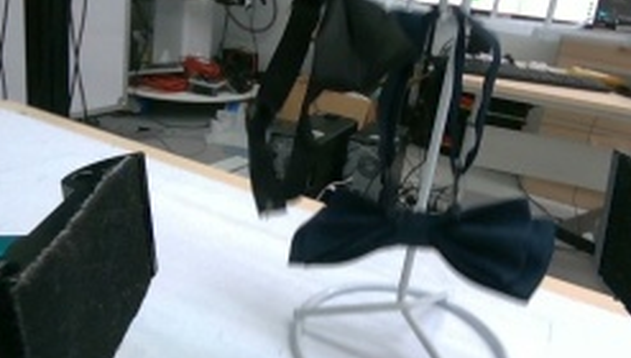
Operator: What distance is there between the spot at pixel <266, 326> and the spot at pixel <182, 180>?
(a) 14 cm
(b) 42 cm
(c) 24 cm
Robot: c
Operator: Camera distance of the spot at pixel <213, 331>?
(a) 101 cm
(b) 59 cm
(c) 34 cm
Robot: c
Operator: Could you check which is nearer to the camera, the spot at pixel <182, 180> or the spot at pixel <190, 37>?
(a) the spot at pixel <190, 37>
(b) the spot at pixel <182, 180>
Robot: b
